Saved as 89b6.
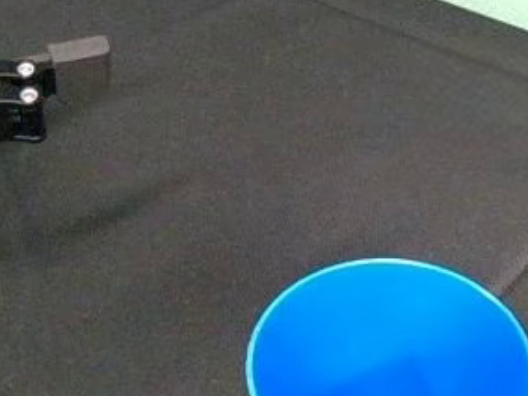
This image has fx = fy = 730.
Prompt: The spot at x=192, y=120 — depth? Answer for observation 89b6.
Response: 38.8 centimetres.

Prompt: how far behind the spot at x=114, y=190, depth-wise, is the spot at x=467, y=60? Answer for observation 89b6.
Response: 7.4 centimetres.

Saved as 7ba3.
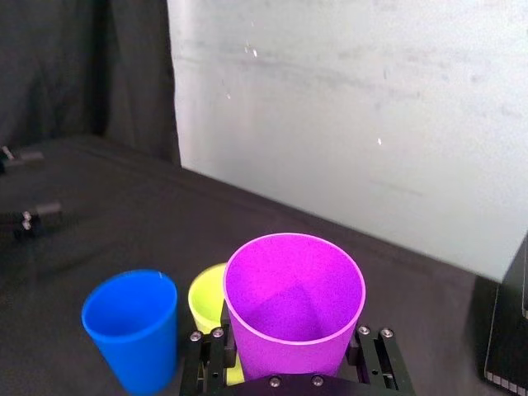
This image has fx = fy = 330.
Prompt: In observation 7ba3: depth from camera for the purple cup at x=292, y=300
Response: 17.5 centimetres.

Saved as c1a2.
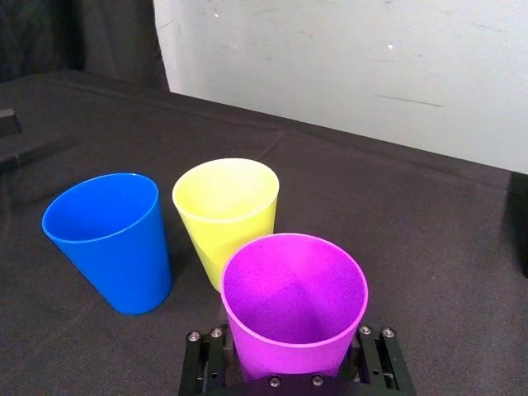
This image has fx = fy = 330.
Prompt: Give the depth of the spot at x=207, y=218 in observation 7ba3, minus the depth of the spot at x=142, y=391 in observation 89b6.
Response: 22.0 centimetres.

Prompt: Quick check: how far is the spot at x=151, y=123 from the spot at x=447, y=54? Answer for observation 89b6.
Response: 17.4 centimetres.

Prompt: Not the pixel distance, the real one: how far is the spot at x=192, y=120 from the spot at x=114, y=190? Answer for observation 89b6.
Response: 6.5 centimetres.

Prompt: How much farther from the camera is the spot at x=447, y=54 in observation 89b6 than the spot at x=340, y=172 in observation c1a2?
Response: 7.8 centimetres.

